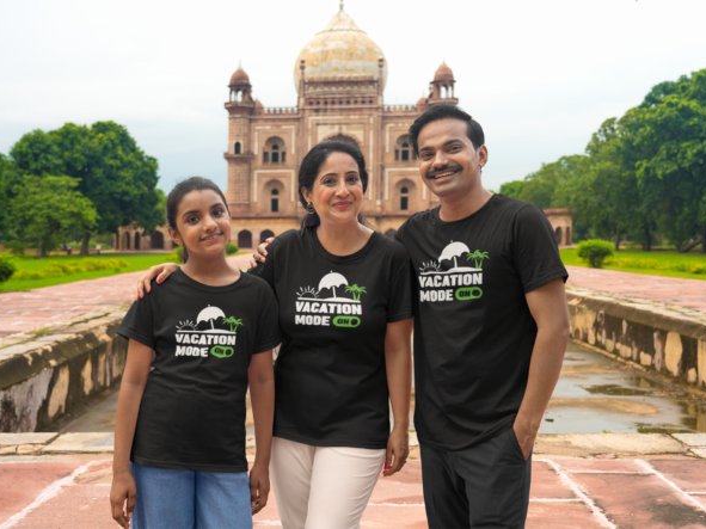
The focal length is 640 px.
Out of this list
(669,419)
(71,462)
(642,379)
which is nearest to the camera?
(71,462)

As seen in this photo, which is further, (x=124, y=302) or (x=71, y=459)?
(x=124, y=302)

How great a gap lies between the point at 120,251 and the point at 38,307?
32.3m

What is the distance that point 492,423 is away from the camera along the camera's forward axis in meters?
1.78

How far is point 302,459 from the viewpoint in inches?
74.7

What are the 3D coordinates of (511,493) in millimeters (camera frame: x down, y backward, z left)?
(618, -1731, -428)

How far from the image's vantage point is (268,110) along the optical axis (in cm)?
4231

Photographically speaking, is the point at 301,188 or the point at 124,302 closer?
the point at 301,188

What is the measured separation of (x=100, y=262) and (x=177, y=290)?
58.0 feet

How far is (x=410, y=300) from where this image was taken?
1930 millimetres

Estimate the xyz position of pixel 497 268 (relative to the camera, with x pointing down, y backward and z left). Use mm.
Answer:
(10, -1789, -403)

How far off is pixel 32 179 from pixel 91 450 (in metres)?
28.7

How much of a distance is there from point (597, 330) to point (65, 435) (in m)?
6.15

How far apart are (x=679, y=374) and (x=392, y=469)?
4726mm

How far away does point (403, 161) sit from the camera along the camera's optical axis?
41.2 metres

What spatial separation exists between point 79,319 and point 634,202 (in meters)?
27.9

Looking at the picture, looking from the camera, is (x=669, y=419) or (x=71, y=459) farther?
(x=669, y=419)

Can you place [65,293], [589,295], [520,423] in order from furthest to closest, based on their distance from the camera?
[65,293], [589,295], [520,423]

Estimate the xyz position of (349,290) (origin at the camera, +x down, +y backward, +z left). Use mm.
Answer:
(77, -1893, 11)

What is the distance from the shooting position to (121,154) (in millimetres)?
34207

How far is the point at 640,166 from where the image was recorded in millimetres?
26871

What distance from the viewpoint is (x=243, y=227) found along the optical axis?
3902 cm

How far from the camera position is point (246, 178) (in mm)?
41462
